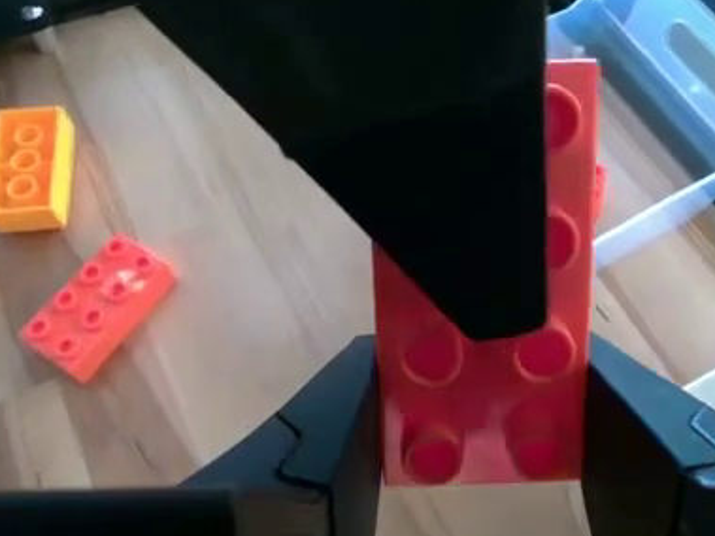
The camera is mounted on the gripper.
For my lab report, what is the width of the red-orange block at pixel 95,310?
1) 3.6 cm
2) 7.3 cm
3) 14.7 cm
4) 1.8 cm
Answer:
1
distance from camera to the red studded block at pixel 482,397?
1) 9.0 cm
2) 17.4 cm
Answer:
1
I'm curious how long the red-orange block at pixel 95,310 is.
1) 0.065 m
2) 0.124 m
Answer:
1
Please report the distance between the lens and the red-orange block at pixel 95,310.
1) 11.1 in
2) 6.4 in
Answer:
1
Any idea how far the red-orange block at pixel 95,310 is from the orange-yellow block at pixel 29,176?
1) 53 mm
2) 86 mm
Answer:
2
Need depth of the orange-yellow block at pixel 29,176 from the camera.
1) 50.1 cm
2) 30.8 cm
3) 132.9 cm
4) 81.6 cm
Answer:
2
